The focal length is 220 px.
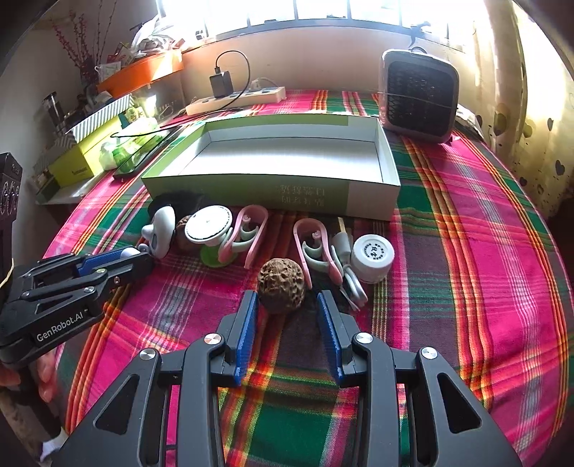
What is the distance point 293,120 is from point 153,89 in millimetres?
498

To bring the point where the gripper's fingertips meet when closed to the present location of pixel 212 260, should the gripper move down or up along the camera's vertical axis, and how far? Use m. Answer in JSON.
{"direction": "up", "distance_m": 0.022}

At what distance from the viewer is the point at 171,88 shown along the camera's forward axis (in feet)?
1.608

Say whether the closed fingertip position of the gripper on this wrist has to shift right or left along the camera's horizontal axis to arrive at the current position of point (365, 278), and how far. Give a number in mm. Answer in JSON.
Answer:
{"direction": "right", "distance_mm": 48}

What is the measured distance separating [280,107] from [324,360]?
442mm

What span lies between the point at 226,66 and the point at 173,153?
0.491m

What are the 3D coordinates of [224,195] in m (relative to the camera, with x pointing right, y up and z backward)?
(-0.052, 0.039, -0.181)

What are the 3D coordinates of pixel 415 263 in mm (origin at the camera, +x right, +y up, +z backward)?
(92, -16, -137)

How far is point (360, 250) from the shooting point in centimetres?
12.8

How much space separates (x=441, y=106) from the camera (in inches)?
7.69

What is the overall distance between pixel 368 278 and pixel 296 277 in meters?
0.046

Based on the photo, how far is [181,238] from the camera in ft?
0.500

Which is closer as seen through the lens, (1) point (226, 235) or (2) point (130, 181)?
(1) point (226, 235)

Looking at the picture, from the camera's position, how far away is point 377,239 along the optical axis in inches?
5.20

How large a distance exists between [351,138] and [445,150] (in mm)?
148

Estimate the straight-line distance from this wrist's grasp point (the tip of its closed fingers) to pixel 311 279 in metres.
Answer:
0.020

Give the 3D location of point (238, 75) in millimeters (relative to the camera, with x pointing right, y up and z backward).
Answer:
(-141, 490, -510)

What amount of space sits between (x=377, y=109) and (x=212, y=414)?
1.595 feet

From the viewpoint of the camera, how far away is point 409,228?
157 millimetres

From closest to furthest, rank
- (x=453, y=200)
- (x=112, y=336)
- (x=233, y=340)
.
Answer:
1. (x=233, y=340)
2. (x=112, y=336)
3. (x=453, y=200)

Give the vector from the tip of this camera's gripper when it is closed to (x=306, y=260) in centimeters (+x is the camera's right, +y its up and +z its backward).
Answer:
(1.1, 2.5, -0.2)

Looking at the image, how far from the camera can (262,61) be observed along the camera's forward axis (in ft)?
1.537

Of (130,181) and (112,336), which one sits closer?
(112,336)

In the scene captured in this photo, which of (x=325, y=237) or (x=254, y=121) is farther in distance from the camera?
(x=254, y=121)

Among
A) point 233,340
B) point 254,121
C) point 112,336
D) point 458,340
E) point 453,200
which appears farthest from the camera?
point 254,121

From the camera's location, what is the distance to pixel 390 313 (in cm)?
11.8

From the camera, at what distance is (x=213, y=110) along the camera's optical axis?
1.481 ft
